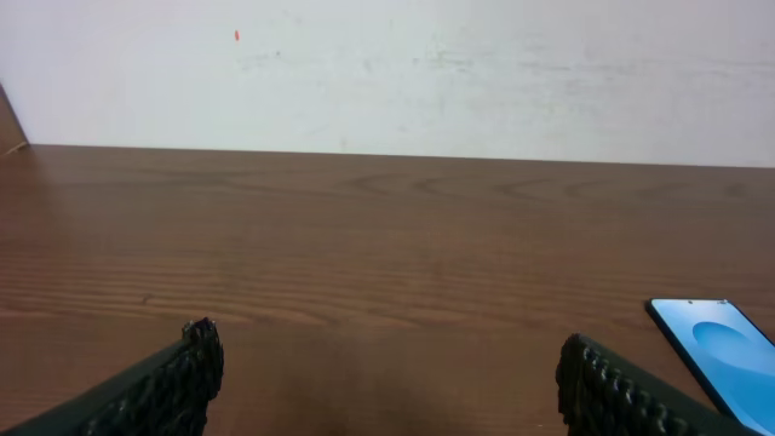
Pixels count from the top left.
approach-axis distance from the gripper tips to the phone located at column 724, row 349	15.3 cm
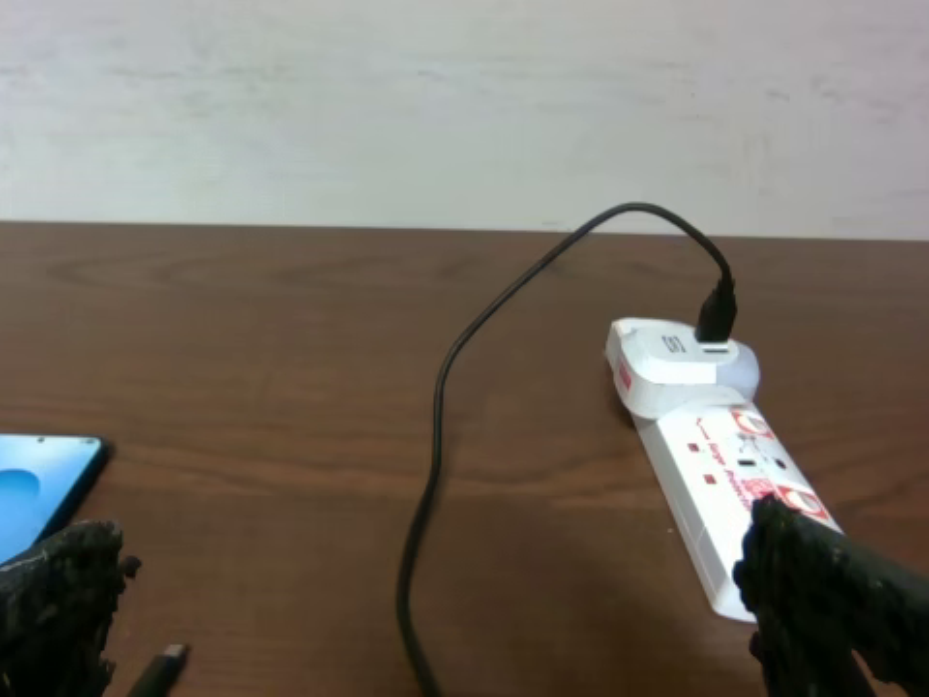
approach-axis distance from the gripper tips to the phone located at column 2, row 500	17.1 cm
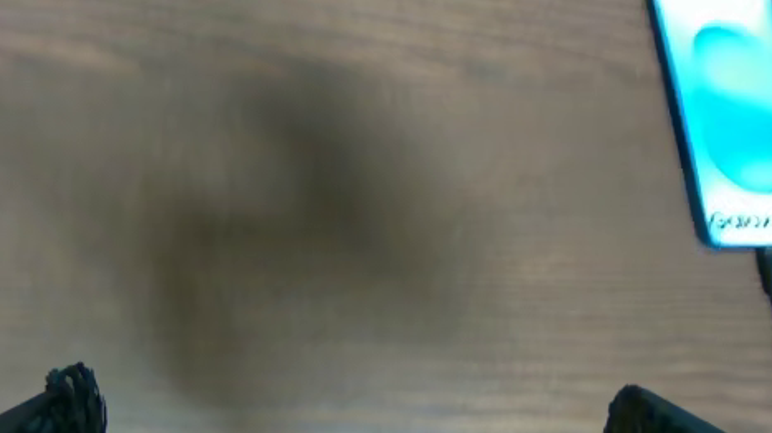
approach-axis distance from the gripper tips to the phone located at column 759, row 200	18.0 cm
